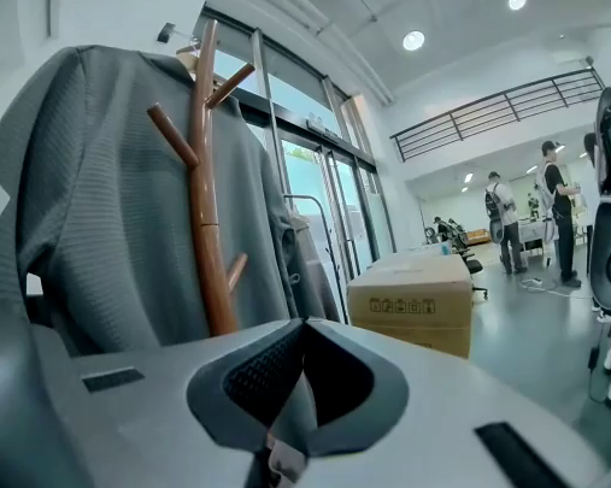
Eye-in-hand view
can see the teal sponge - No
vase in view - No
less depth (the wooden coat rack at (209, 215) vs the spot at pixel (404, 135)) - The wooden coat rack at (209, 215)
